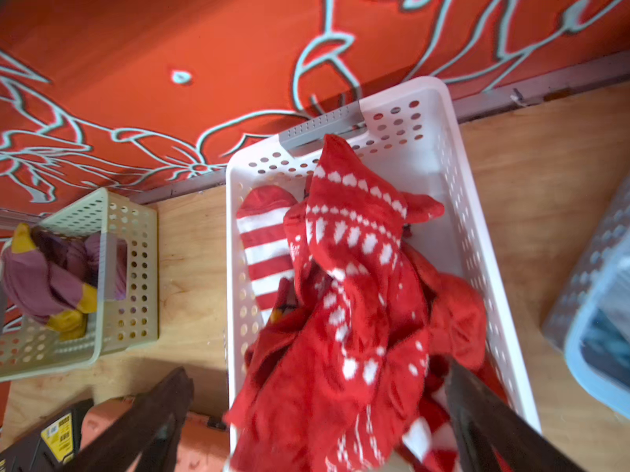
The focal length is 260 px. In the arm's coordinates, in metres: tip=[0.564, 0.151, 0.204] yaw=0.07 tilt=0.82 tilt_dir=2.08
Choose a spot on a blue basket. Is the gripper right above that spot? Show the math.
Blue basket: at (621, 245)
Going straight down, the gripper lands at: (377, 347)
Gap right in the image: about 0.130 m
Gap up in the image: about 0.055 m
Image right, in the arm's axes = (cos(yaw), sin(yaw)) = (cos(0.07), sin(0.07)) = (0.998, 0.070)
Image up, in the arm's axes = (-sin(yaw), cos(yaw)) = (-0.070, 0.998)
Move = gap right * image right + gap up * image up = 0.130 * (0.998, 0.070) + 0.055 * (-0.070, 0.998) = (0.126, 0.064) m
Goal = tip + move = (0.564, 0.151) + (0.126, 0.064) = (0.690, 0.215) m
Length of the move = sqrt(0.126^2 + 0.064^2) = 0.141 m
Lined up (within 0.02 m)? 0.141 >= 0.02, so no
